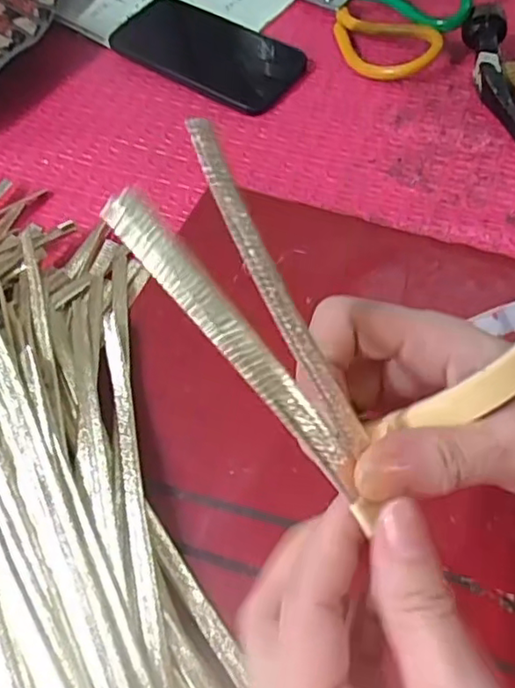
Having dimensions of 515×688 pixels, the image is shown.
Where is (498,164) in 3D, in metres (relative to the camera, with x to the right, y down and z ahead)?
(0.166, -0.123, 0.415)

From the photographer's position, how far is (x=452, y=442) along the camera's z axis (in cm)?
16.7

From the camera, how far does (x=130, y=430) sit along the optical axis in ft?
1.067

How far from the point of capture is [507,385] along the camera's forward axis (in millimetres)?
178

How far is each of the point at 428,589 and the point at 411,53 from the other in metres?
0.448

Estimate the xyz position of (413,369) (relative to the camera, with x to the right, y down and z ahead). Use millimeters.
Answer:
(48, 8, 192)

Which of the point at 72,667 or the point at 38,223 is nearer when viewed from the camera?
the point at 72,667

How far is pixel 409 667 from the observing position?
0.144 meters

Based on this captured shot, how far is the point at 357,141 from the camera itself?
0.445 meters

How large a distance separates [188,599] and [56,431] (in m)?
0.101

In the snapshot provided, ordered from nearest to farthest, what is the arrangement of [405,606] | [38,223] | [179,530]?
1. [405,606]
2. [179,530]
3. [38,223]

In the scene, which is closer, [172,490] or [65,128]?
[172,490]

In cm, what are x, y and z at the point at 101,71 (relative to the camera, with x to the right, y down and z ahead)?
(-13.2, -23.2, 52.7)

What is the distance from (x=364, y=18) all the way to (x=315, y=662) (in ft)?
1.616

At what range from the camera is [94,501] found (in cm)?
29.5

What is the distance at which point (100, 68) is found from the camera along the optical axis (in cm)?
53.0

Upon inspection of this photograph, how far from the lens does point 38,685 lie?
253 millimetres

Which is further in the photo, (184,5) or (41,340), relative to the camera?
(184,5)

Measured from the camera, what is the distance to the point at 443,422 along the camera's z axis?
0.180m

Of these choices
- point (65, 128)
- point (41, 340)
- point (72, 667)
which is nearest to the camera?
point (72, 667)

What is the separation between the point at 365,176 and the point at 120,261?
0.578ft

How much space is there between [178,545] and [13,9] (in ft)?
1.496

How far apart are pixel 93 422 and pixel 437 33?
37.5 cm
